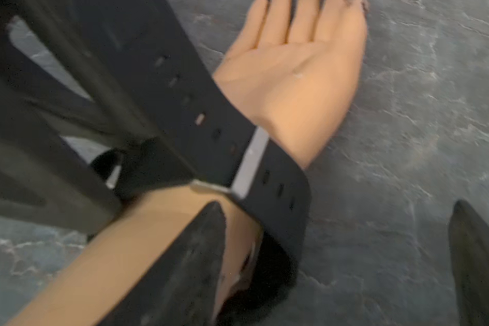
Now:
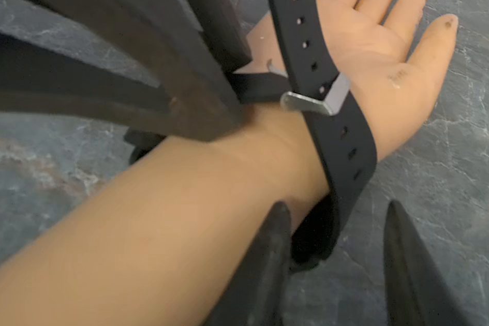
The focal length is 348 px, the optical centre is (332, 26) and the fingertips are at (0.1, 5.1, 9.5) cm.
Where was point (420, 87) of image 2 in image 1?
[328, 68]
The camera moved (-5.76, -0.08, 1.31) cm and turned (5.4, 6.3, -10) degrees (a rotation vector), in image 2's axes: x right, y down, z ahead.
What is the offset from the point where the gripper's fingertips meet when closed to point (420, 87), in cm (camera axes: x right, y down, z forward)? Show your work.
Same point in image 1: (328, 68)
Lens distortion: small
With the camera's turn undone = (328, 68) rotated by (-5.4, -6.3, 10) degrees = (279, 97)
Parallax in x = 279 - 420 = -141 px
Pixels from centre = 279 - 332 = -53 px
Depth = (focal length * move right - pixels from centre * move ahead) / parallax = (348 * (-5.76) - (-53) * 1.31) / (-141) = (-2004.48 - (-69.43)) / (-141) = -1935.05 / (-141) = 13.7 cm
Right of the camera = (x - centre x) * depth / focal length = (420 - 332) * 13.7 / 348 = 3.5 cm
Down from the camera = (y - centre y) * depth / focal length = (87 - 26) * 13.7 / 348 = 2.4 cm
From the fingertips = (right, down, depth) - fingertips = (3.5, 2.4, 13.7) - (0.1, 5.1, 9.5) = (3.4, -2.7, 4.2) cm
Is that point where the fingertips would close? no
